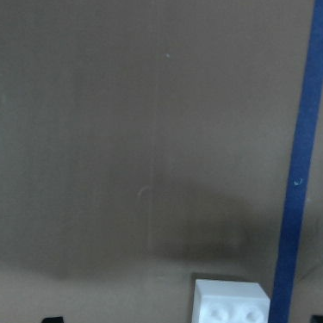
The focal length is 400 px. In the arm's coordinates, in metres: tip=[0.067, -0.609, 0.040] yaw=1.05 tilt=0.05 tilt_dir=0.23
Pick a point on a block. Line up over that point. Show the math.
Block: at (231, 320)
Spot straight below the gripper: (180, 283)
Error right in the picture ≈ 0.022 m
Error up in the picture ≈ -0.010 m
Picture right, in the arm's axes = (cos(yaw), sin(yaw)) = (cos(1.05), sin(1.05)) = (0.498, 0.867)
Picture up, in the arm's axes = (-sin(yaw), cos(yaw)) = (-0.867, 0.498)
Move = error right × picture right + error up × picture up = 0.022 × (0.498, 0.867) + (-0.010) × (-0.867, 0.498) = (0.020, 0.014) m
Goal = tip + move = (0.067, -0.609) + (0.020, 0.014) = (0.087, -0.595) m
Distance to move = √(0.020² + 0.014²) = 0.024 m
Already lined up (within 0.02 m)? 0.024 ≥ 0.02, so no
